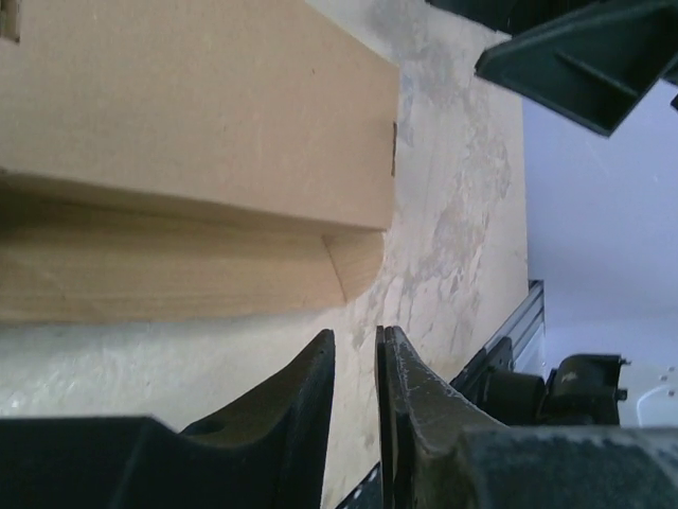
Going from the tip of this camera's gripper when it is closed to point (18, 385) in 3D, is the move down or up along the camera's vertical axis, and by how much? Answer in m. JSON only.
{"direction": "down", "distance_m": 0.019}

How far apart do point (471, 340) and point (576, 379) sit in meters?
0.114

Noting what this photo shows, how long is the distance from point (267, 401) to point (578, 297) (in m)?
0.718

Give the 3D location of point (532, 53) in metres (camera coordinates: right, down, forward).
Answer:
(0.088, -0.092, 0.199)

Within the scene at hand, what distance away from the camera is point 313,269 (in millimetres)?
259

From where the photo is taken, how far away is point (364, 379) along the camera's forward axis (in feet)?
1.076

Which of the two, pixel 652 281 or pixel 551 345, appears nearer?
pixel 652 281

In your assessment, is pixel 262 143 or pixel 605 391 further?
pixel 605 391

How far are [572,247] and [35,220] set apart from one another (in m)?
0.698

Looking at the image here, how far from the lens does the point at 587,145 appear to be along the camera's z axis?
2.076ft

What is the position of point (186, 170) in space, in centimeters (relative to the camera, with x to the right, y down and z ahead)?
(-4.9, -2.7, 15.3)

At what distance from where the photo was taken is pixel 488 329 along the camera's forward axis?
21.34 inches

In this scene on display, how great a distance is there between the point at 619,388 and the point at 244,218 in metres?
0.390

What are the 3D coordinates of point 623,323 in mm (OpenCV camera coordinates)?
(438, 107, 655)

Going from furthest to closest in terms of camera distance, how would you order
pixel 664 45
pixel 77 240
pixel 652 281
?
pixel 652 281
pixel 664 45
pixel 77 240

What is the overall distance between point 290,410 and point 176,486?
0.160 ft

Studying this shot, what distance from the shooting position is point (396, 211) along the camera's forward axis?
35.9 centimetres

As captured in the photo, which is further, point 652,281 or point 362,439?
point 652,281

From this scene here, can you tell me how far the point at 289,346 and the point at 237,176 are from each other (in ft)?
0.417

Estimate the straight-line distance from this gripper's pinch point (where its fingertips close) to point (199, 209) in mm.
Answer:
76

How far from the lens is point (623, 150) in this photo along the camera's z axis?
604 millimetres

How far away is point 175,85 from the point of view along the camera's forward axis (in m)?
0.149

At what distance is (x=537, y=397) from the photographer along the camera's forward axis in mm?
442

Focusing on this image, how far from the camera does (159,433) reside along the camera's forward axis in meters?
0.035

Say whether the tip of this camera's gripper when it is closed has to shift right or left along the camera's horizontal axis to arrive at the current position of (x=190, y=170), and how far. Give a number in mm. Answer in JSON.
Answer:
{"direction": "left", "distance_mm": 56}

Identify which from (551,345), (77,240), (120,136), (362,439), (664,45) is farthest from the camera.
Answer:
(551,345)

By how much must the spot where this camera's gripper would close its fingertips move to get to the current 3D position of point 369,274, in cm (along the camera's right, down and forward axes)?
(1.2, -1.3, 14.1)
